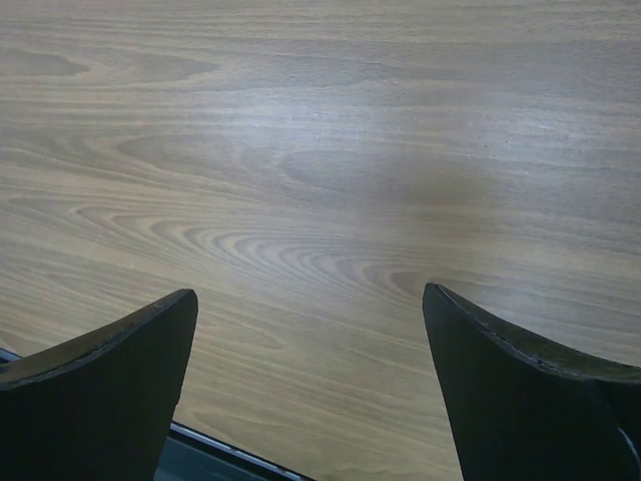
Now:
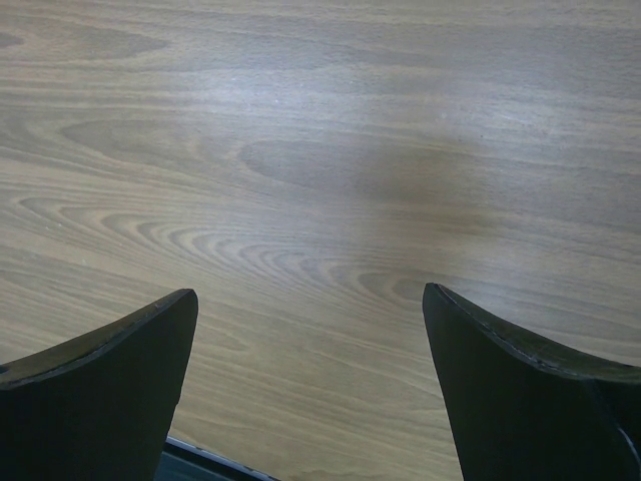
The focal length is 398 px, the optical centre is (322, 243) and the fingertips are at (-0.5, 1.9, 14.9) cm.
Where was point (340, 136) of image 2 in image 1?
[374, 145]
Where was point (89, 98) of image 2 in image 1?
[145, 116]
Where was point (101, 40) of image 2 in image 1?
[158, 65]
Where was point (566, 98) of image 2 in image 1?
[585, 105]
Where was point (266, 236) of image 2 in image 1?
[304, 239]
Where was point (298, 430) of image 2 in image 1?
[332, 427]
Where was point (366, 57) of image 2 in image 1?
[398, 73]
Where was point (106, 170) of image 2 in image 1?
[157, 181]
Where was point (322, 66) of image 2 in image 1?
[357, 82]
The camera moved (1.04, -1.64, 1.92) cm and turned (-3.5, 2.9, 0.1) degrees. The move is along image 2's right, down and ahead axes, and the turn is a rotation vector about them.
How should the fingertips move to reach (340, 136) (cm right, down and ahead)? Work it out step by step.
Same point in image 1: (374, 145)
Lens distortion: small
Corrected for the turn = (374, 145) rotated by (3.5, -2.9, -0.1) degrees = (354, 119)
Shift in y = 119 - 136 = -17 px
Pixels from centre = 119 - 243 = -124 px
Depth = (focal length * move down - pixels from centre * move ahead) / shift = (398 * (-1.64) - (-124) * 1.92) / (-17) = (-652.72 - (-238.08)) / (-17) = -414.64 / (-17) = 24.4 cm
Right of the camera = (x - centre x) * depth / focal length = (340 - 322) * 24.4 / 398 = 1.1 cm
Down from the camera = (y - centre y) * depth / focal length = (136 - 243) * 24.4 / 398 = -6.6 cm
Offset = (right, down, depth) - fingertips = (1.1, -6.6, 24.4) - (-0.5, 1.9, 14.9) = (1.6, -8.5, 9.5) cm
Is that point where the fingertips would close? no
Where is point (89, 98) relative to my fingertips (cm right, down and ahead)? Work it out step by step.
Same point in image 1: (145, 116)
Lens distortion: small
Corrected for the turn = (145, 116) rotated by (3.5, -2.9, -0.1) degrees = (116, 85)
Shift in x = 116 - 89 = 27 px
Pixels from centre = 116 - 322 = -206 px
Depth = (focal length * move right - pixels from centre * move ahead) / shift = (398 * 1.04 - (-206) * 1.92) / 27 = (413.92 - (-395.52)) / 27 = 809.44 / 27 = 30.0 cm
Right of the camera ~ -17.8 cm
Down from the camera ~ -11.1 cm
Offset = (right, down, depth) - fingertips = (-17.8, -11.1, 30.0) - (-0.5, 1.9, 14.9) = (-17.3, -13.0, 15.1) cm
Is that point where the fingertips would close? no
